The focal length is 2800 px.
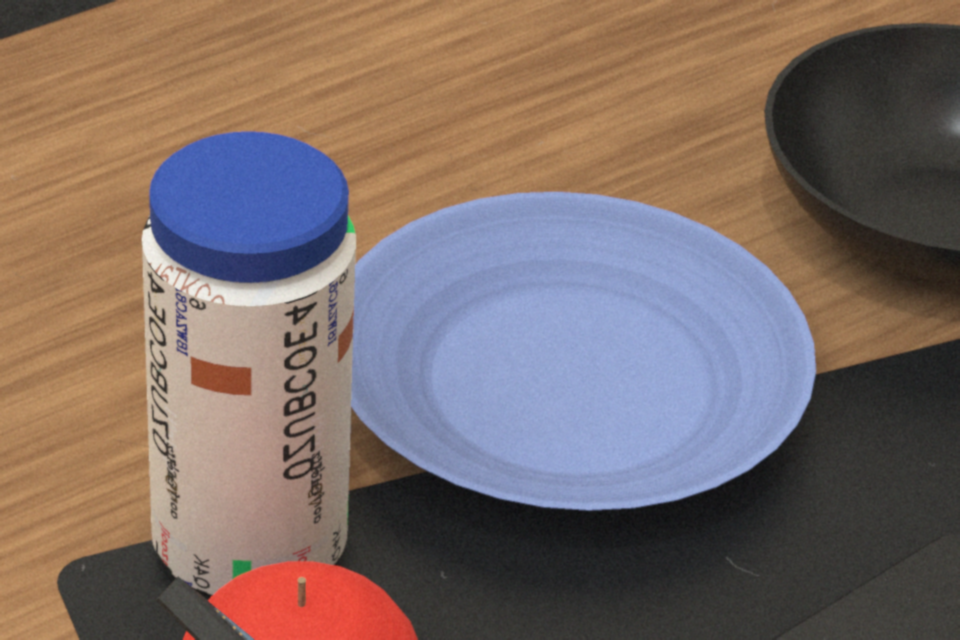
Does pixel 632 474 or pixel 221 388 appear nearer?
pixel 221 388

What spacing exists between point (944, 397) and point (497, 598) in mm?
199

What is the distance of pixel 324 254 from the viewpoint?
33.26 inches

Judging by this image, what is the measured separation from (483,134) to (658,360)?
6.14 inches

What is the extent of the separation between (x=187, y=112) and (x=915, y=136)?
29.6 cm

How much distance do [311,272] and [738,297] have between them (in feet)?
0.791

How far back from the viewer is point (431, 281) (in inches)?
41.01

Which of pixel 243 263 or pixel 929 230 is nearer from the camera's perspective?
pixel 243 263

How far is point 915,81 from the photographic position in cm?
114.0

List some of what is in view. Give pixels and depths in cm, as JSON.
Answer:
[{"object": "jar", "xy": [248, 356], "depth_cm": 85.2}]

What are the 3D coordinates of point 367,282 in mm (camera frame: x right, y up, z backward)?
(-41, 14, -1026)

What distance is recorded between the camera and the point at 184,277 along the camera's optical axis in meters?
0.844

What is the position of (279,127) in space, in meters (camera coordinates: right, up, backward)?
(-0.081, 0.078, -1.133)

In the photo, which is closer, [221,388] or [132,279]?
[221,388]

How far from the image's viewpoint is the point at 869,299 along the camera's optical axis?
1067 millimetres

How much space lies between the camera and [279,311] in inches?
33.20

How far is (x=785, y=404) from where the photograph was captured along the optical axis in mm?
987

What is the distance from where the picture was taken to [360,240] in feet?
3.540
